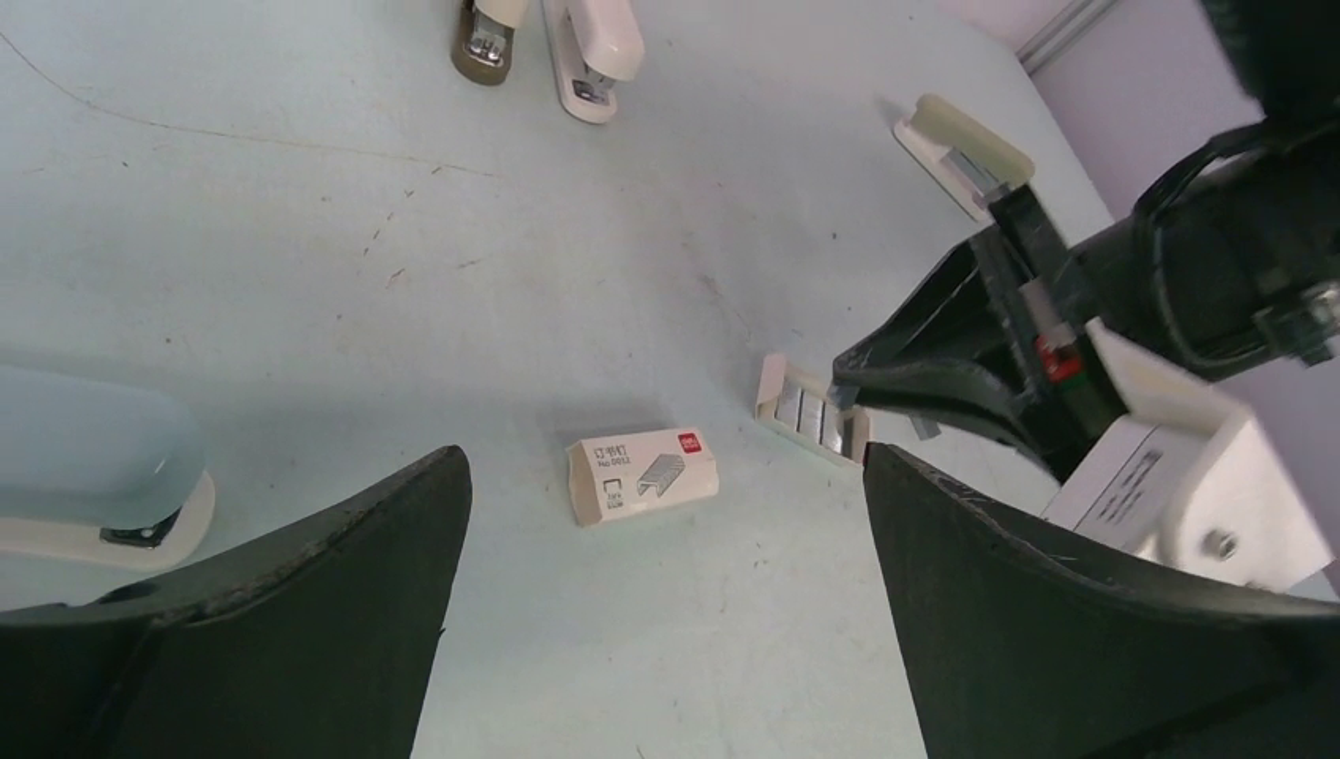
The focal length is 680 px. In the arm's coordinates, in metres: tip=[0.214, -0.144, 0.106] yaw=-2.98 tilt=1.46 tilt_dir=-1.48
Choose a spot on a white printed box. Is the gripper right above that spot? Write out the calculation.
White printed box: pixel (648, 470)
Where the gripper would land: (509, 579)
Offset right in the picture ≈ 0.040 m
Offset up in the picture ≈ 0.040 m
Picture right, in the arm's axes = (cos(yaw), sin(yaw)) = (cos(-2.98), sin(-2.98)) = (-0.987, -0.161)
Picture up, in the arm's axes = (-sin(yaw), cos(yaw)) = (0.161, -0.987)
Move = offset right · picture right + offset up · picture up = 0.040 · (-0.987, -0.161) + 0.040 · (0.161, -0.987) = (-0.033, -0.046) m
New position = tip + move = (0.214, -0.144) + (-0.033, -0.046) = (0.181, -0.190) m
Length of the move = √((-0.033)² + (-0.046)²) = 0.057 m
Lined up (within 0.02 m)? 0.057 ≥ 0.02, so no
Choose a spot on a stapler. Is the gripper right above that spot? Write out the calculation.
Stapler: pixel (598, 48)
Where the gripper would land: (509, 579)
Offset right in the picture ≈ -0.003 m
Offset up in the picture ≈ 0.238 m
Picture right, in the arm's axes = (cos(yaw), sin(yaw)) = (cos(-2.98), sin(-2.98)) = (-0.987, -0.161)
Picture up, in the arm's axes = (-sin(yaw), cos(yaw)) = (0.161, -0.987)
Move = offset right · picture right + offset up · picture up = -0.003 · (-0.987, -0.161) + 0.238 · (0.161, -0.987) = (0.041, -0.234) m
New position = tip + move = (0.214, -0.144) + (0.041, -0.234) = (0.255, -0.378) m
Length of the move = √(0.041² + (-0.234)²) = 0.238 m
Lined up (within 0.02 m)? 0.238 ≥ 0.02, so no
